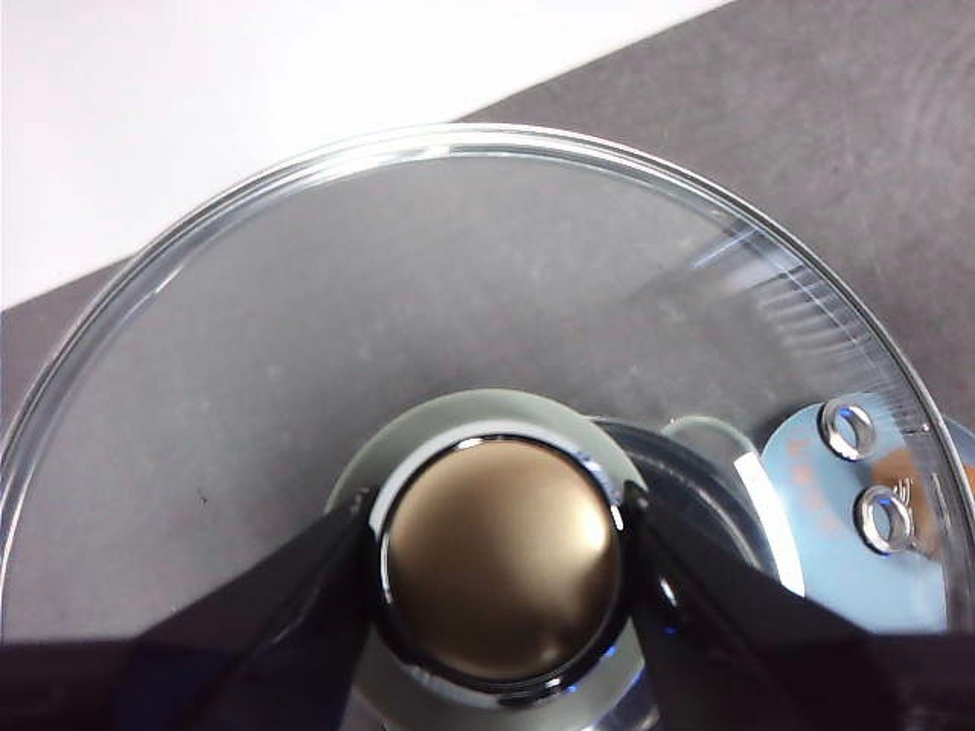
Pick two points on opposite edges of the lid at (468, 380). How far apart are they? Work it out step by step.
True size ≈ 21.3 cm
Endpoints: (38, 384), (917, 376)
Size in the image = √((917 - 38)² + (384 - 376)²) = 879 px
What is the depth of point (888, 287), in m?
0.639
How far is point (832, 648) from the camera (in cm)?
6.1
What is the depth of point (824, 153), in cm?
72.2
